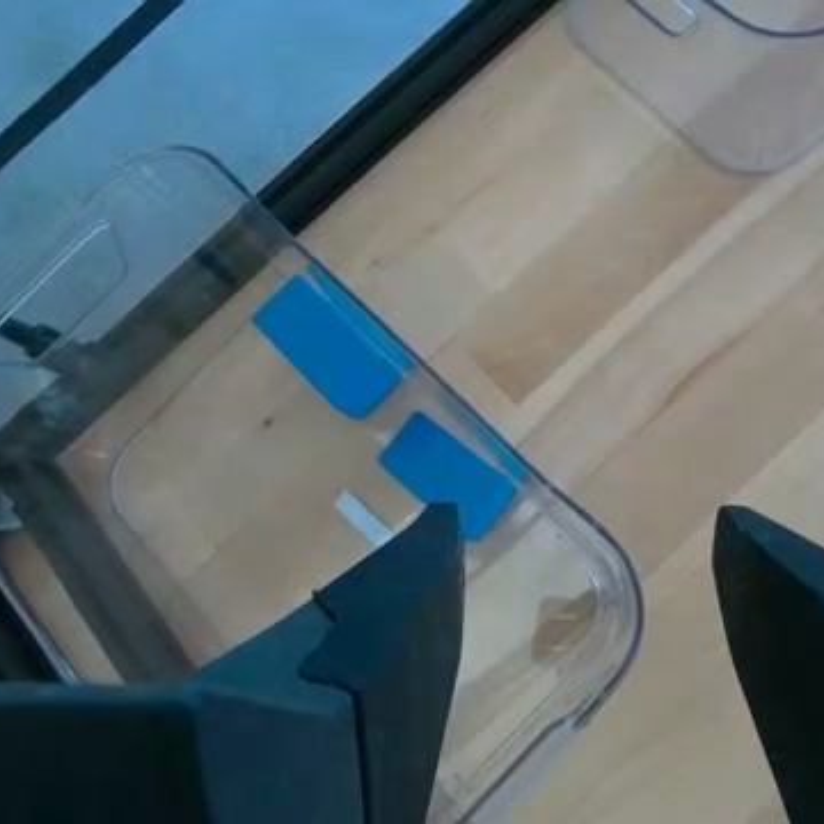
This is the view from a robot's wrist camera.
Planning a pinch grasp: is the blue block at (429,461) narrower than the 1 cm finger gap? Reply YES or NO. NO
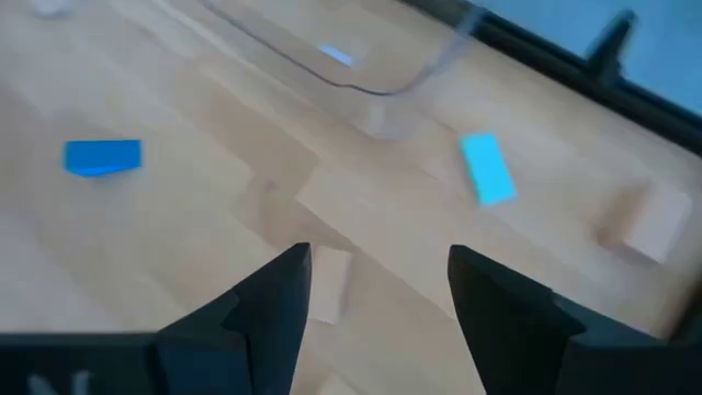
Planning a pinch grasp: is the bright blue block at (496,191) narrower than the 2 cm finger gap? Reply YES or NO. NO
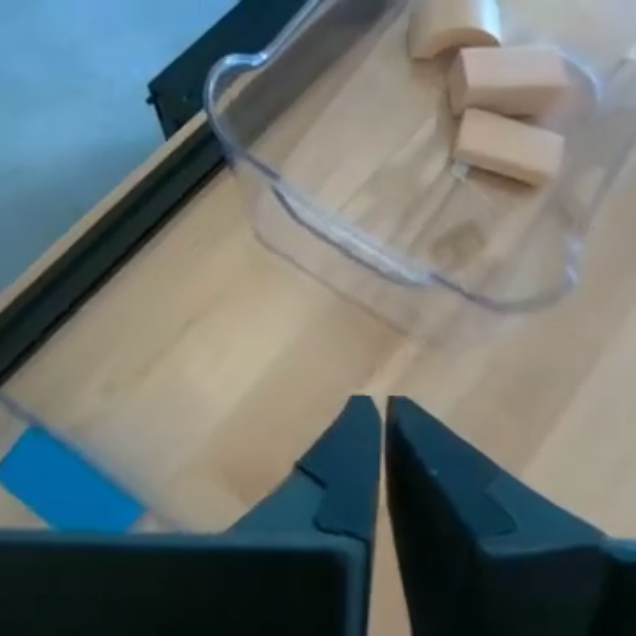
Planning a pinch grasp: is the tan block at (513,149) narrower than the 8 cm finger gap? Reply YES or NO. YES
